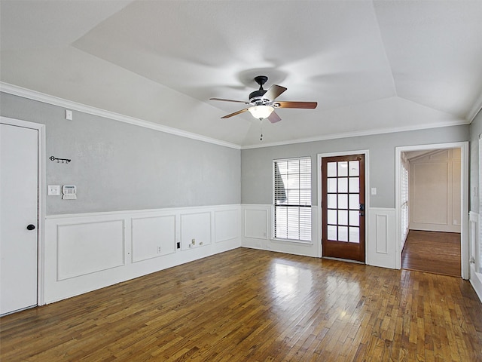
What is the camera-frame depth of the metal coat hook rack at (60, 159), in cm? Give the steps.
Edge pixels: (48, 158), (70, 161)
Physical span across the view: about 28.7 cm
Span in the image = sqrt((70 - 48)^2 + (161 - 158)^2) = 22 px
Focal length: about 270 px
Distance = focal length * physical span / span in the image = 270 * 28.7 / 22 = 352.2 cm
